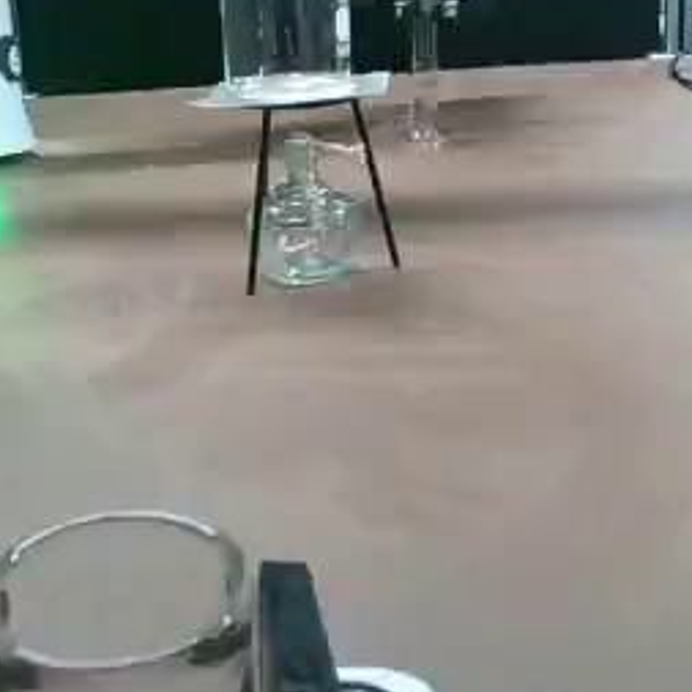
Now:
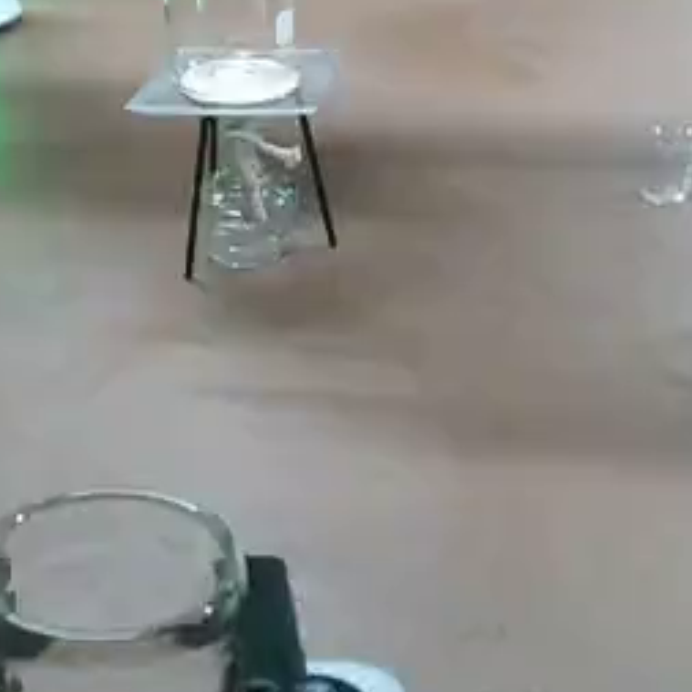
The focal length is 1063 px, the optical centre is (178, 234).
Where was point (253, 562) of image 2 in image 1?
on the gripper
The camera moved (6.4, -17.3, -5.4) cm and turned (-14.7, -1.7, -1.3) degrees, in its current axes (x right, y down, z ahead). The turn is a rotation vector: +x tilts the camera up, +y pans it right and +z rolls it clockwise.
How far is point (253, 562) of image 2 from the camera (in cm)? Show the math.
Match in image 1: it moves with the camera, so can't triangulate
Depth by eye ≈ 14.5 cm
